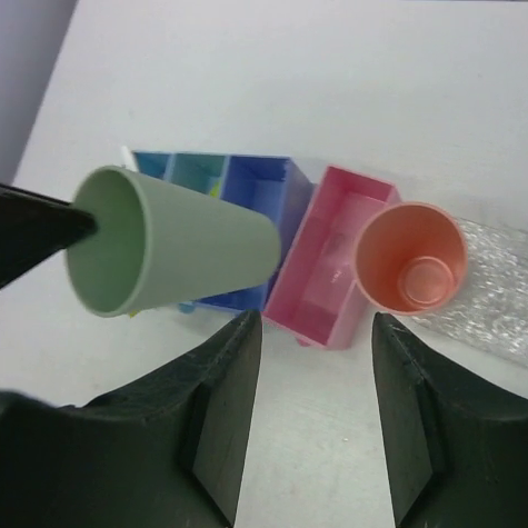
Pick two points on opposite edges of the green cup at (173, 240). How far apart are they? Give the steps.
Actual size ≈ 7.7 cm
Endpoints: (152, 307), (189, 190)
Apparent size = √((189 − 152)² + (307 − 190)²) = 123 px
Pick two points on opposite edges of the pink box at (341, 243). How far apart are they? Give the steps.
Actual size ≈ 17.2 cm
Endpoints: (301, 341), (369, 178)
Apparent size = √((369 − 301)² + (341 − 178)²) = 177 px
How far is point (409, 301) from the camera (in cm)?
44.4
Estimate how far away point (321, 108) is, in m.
0.530
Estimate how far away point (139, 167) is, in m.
0.527
